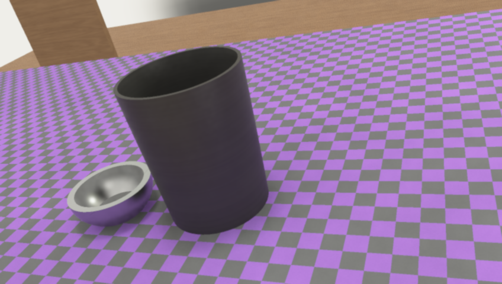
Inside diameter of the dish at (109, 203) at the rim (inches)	2
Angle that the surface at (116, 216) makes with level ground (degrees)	70
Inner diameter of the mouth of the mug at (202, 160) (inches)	3
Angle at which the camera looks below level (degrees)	28
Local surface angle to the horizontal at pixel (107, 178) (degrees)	78
